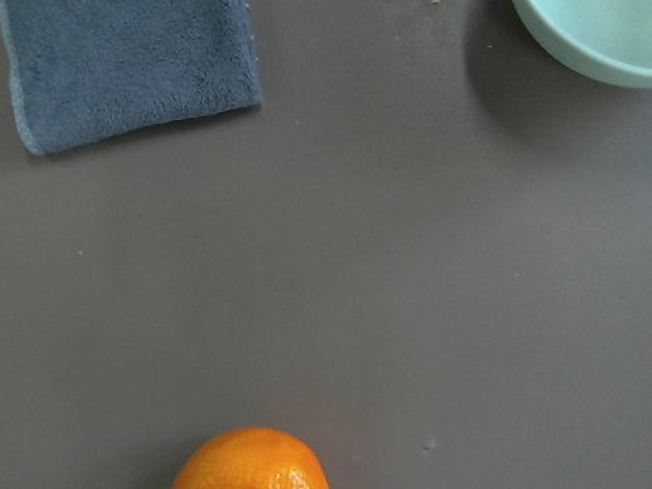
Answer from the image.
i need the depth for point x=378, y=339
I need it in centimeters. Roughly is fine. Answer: 30 cm
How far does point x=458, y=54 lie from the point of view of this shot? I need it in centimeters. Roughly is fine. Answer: 32 cm
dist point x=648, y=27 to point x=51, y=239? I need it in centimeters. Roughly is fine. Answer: 31 cm
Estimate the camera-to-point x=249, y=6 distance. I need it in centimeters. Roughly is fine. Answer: 33 cm
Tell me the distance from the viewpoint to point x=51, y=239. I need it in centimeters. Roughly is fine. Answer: 32 cm
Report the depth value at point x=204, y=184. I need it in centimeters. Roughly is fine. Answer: 32 cm
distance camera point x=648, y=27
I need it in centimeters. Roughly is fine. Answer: 30 cm
